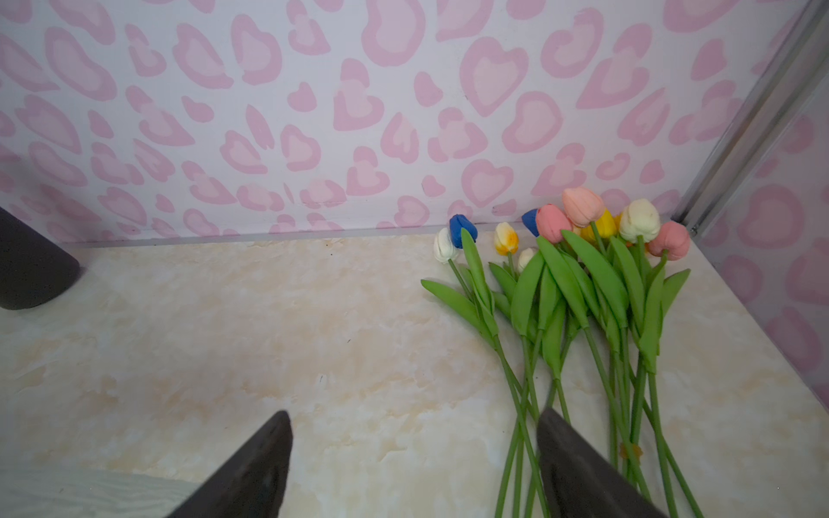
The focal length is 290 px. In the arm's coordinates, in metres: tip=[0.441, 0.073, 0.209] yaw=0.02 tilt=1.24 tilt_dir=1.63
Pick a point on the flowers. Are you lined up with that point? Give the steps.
Flowers: at (583, 291)
Going straight down, the gripper lands at: (442, 507)
Error right in the picture ≈ 0.165 m
Error up in the picture ≈ 0.161 m
Picture right, in the arm's axes = (cos(yaw), sin(yaw)) = (cos(0.02), sin(0.02)) = (1.000, 0.020)
Picture up, in the arm's axes = (-sin(yaw), cos(yaw)) = (-0.020, 1.000)
Move = error right * picture right + error up * picture up = 0.165 * (1.000, 0.020) + 0.161 * (-0.020, 1.000) = (0.162, 0.164) m
New position = tip + move = (0.441, 0.073) + (0.162, 0.164) = (0.603, 0.237) m
Distance to move = sqrt(0.162^2 + 0.164^2) = 0.231 m
Lined up (within 0.02 m)? 0.231 >= 0.02, so no
